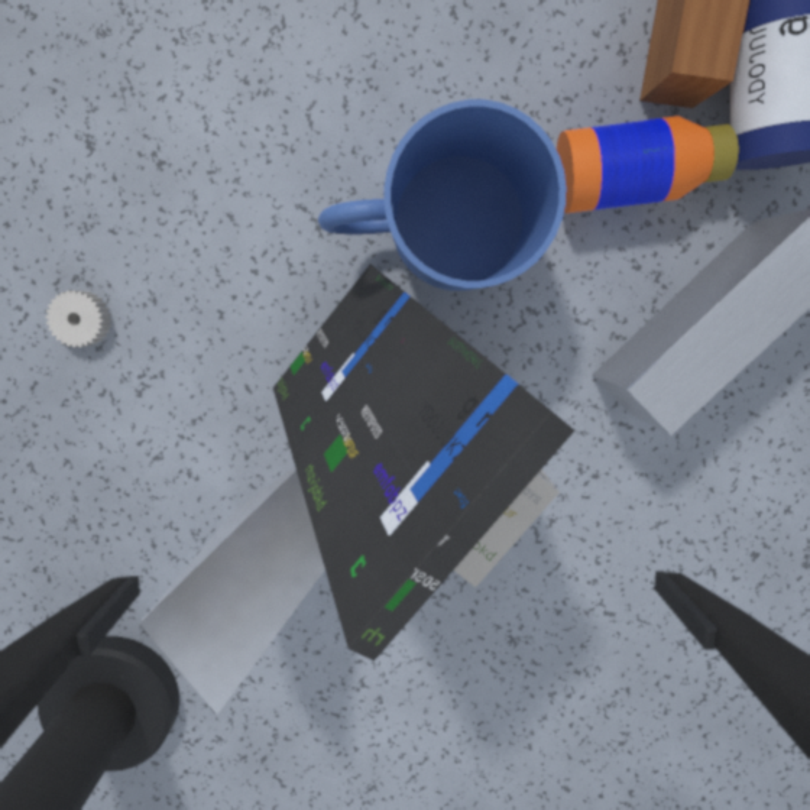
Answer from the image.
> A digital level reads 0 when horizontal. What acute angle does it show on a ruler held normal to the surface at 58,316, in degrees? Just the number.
90
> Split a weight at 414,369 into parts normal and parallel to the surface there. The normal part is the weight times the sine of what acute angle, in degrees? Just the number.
22
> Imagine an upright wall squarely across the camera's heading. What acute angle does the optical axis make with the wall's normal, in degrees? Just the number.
81
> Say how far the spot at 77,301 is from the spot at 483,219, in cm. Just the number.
25.3
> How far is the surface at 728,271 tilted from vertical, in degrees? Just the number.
0
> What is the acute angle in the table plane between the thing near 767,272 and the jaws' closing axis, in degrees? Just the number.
45
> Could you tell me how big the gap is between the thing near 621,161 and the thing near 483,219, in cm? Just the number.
2.0
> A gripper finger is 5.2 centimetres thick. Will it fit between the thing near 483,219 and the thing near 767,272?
Yes.
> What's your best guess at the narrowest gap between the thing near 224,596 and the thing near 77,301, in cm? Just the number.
13.7
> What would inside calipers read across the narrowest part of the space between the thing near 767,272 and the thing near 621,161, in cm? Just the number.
3.4
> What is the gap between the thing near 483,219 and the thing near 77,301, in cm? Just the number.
15.3
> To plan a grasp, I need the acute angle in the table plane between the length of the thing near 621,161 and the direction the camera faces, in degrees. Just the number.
79
